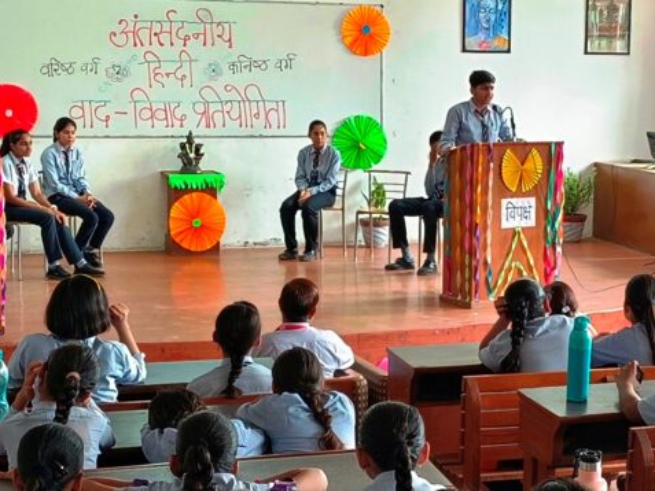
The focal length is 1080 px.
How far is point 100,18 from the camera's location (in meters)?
8.59

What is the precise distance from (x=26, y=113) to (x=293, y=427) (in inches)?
243

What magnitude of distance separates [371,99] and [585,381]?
6.30 metres

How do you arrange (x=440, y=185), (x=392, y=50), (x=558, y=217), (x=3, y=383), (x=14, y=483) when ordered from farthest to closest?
(x=392, y=50) → (x=440, y=185) → (x=558, y=217) → (x=3, y=383) → (x=14, y=483)

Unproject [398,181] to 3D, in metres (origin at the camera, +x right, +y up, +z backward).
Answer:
(0.63, 0.56, -9.54)

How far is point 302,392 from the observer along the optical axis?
9.71 feet

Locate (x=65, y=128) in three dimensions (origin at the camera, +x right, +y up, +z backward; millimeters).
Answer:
(-1842, 825, -7516)

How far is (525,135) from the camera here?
986cm

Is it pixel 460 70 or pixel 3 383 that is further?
pixel 460 70

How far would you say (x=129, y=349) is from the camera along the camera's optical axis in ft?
12.6

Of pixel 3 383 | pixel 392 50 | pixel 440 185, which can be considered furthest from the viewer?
pixel 392 50

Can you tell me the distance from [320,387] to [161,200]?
20.4 ft

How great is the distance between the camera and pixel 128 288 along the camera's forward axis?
7.16 m

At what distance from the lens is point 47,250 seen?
7.24 metres

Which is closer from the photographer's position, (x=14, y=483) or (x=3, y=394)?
(x=14, y=483)

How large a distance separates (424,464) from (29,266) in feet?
19.5

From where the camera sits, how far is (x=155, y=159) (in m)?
8.91

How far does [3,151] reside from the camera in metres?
7.26

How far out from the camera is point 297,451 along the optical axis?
9.64 ft

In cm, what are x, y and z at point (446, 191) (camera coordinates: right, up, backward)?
(74, 34, -672)

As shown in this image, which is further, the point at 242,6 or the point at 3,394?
the point at 242,6

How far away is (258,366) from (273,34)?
6000mm

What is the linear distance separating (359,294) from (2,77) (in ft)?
11.5
